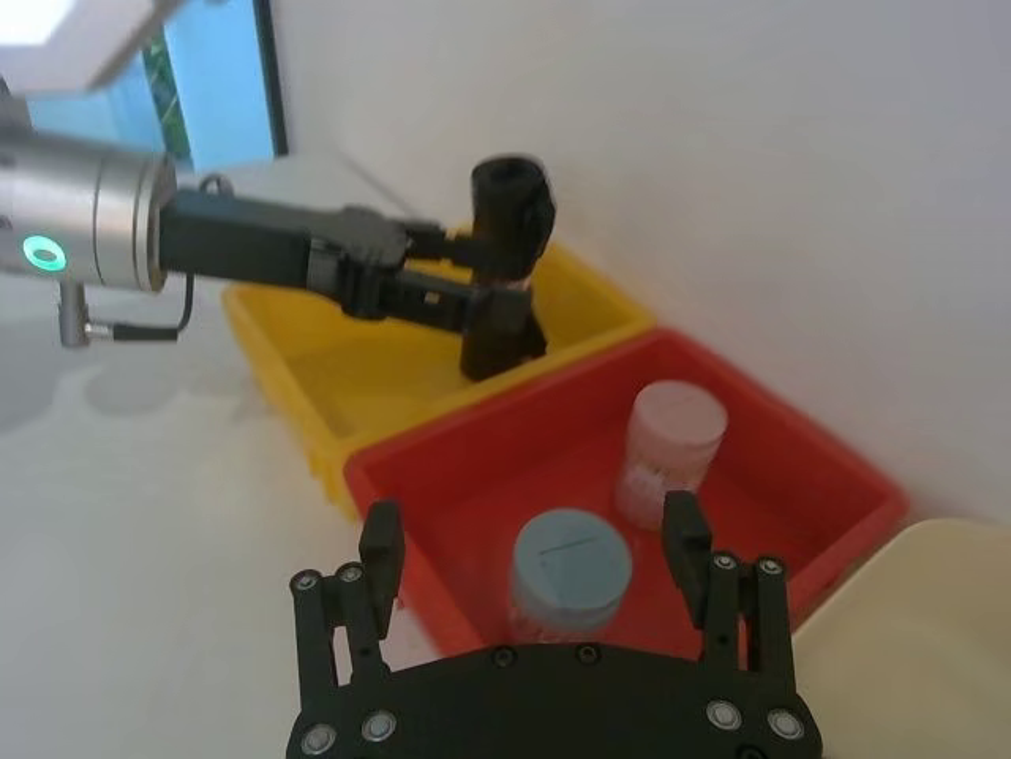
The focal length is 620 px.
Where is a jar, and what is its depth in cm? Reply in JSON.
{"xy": [680, 422], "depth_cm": 32.7}
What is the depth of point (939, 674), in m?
0.315
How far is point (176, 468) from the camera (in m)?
0.378
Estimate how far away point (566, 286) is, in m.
0.470
